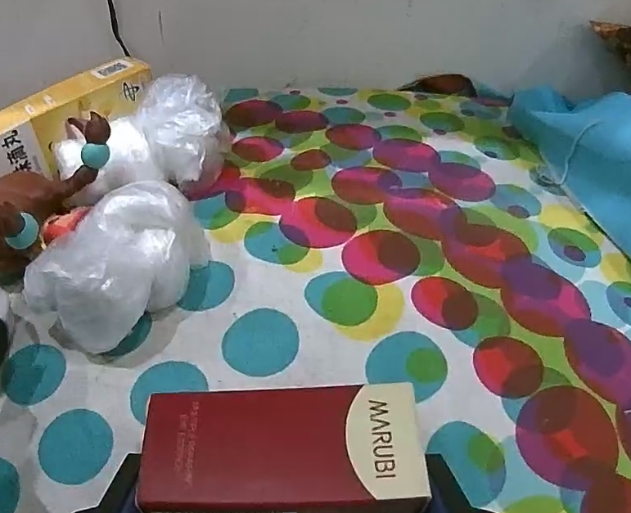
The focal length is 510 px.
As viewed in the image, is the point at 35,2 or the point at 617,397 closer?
the point at 617,397

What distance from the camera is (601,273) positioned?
173 millimetres

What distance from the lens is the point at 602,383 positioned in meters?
0.136

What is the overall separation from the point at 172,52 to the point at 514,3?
8.02 inches

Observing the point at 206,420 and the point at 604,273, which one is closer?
the point at 206,420

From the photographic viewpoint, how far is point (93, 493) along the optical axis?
4.44 inches

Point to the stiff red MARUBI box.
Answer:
[285,465]

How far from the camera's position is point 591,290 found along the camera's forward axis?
166 millimetres

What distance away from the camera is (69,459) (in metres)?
0.120

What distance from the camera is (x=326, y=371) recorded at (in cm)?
14.2

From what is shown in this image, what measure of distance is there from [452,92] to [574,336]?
18.5 centimetres

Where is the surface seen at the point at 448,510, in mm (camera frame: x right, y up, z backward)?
(26, -47, -84)

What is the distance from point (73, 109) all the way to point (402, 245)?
14.3cm

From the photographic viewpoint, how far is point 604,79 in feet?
0.886

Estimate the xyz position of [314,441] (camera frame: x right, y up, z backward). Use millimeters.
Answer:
(0, -37, -96)

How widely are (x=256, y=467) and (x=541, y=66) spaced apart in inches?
11.19

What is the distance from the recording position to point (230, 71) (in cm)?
29.2

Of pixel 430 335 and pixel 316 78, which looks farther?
pixel 316 78
